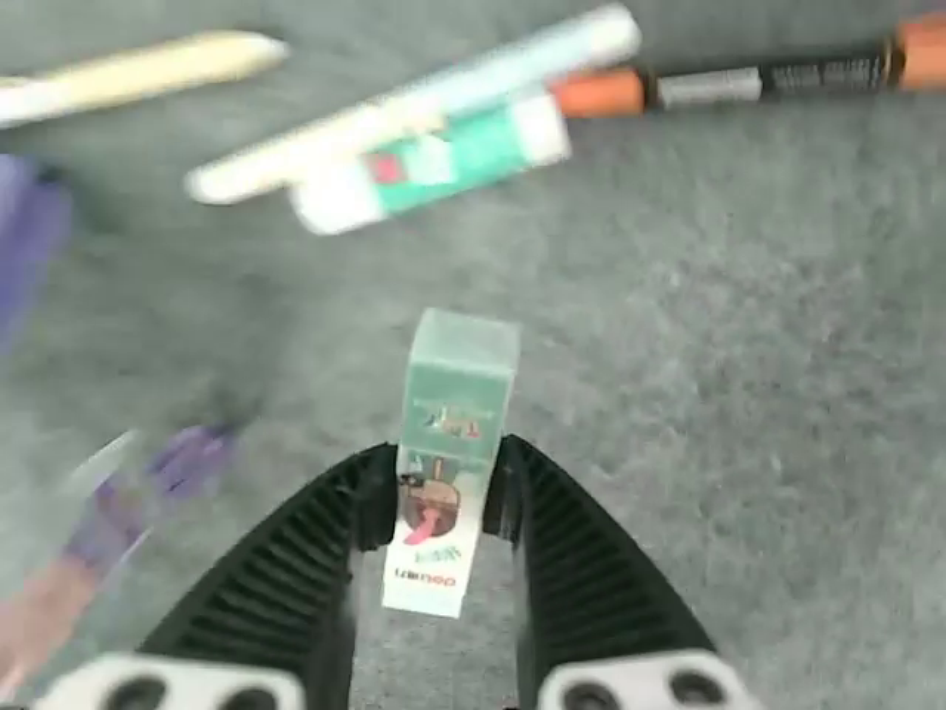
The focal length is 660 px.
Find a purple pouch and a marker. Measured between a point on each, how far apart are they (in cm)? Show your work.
Purple pouch: pixel (34, 200), depth ≈ 21.4 cm
Marker: pixel (593, 40), depth ≈ 19.7 cm
Difference in the image plane ≈ 18.1 cm
Depth difference = 21.4 - 19.7 = 1.7 cm
Distance = sqrt(difference in the image plane^2 + depth difference^2) = sqrt(18.1^2 + 1.7^2) = 18.2 cm
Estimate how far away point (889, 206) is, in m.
0.22
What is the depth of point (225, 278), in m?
0.23
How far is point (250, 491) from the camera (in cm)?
25.9
